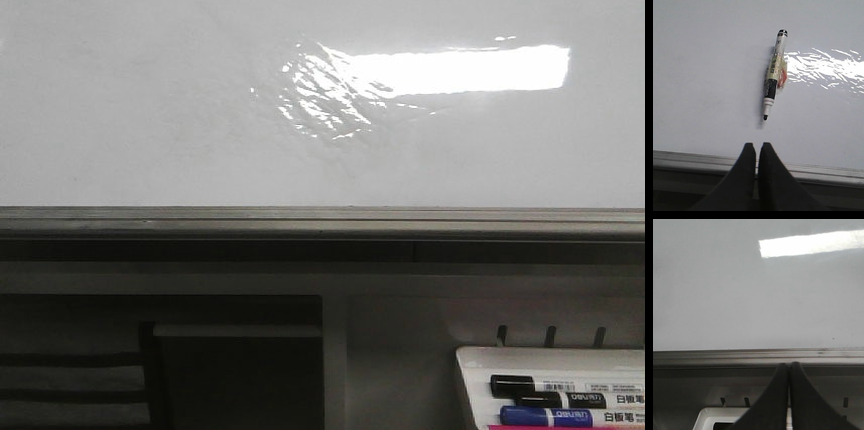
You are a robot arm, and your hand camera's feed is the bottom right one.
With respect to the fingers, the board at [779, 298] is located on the left.
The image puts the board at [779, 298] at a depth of 268 mm.
